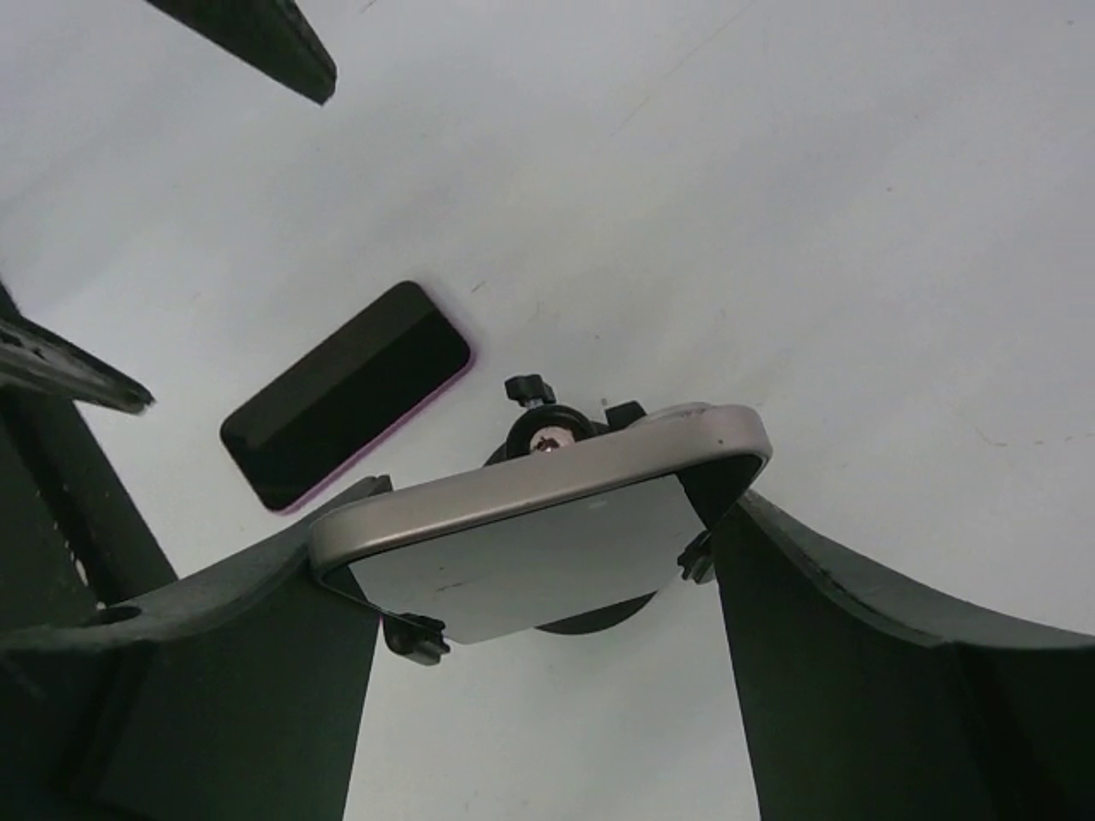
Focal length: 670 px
If objects were handed over in order from the top of the image to the bottom, which of the silver phone near (538, 539) or the purple-edged phone near (397, 354) would be handed over first?
=> the purple-edged phone
Which of the silver phone near (538, 539) or the purple-edged phone near (397, 354) could a straight wire from the camera reach using the shorter length?
=> the silver phone
